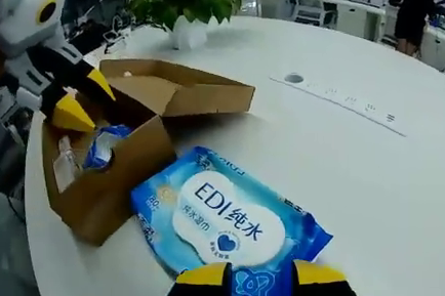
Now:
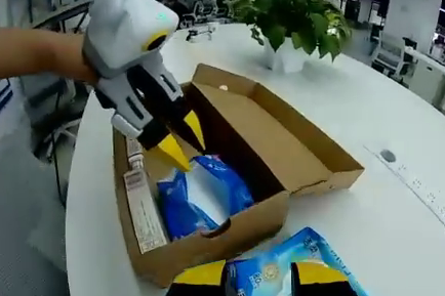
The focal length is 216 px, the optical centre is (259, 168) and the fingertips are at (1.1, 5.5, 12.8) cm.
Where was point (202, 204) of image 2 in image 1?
[105, 156]
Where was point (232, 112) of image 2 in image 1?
[131, 87]
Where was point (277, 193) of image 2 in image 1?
[149, 119]
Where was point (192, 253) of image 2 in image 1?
[97, 191]
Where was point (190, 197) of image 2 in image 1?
[95, 155]
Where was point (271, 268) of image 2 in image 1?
[166, 190]
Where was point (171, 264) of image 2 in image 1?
[84, 207]
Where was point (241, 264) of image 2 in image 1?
[136, 190]
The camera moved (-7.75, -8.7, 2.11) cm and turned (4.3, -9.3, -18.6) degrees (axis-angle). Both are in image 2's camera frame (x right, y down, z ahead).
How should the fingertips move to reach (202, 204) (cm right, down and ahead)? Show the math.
In image 1: (105, 156)
Lens distortion: too large to triangulate
Depth by eye ≈ 22.0 cm
Right of the camera ≈ -6.0 cm
Down from the camera ≈ 3.8 cm
Offset = (right, down, depth) - fingertips = (-6.0, 3.8, 22.0) - (1.1, 5.5, 12.8) = (-7.1, -1.7, 9.2) cm
Is that point where the fingertips would close? no
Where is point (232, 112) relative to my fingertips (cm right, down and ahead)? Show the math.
In image 1: (131, 87)
Lens distortion: too large to triangulate
Depth by eye ≈ 33.3 cm
Right of the camera ≈ -4.3 cm
Down from the camera ≈ -8.9 cm
Offset = (right, down, depth) - fingertips = (-4.3, -8.9, 33.3) - (1.1, 5.5, 12.8) = (-5.4, -14.4, 20.5) cm
Is that point where the fingertips would close? no
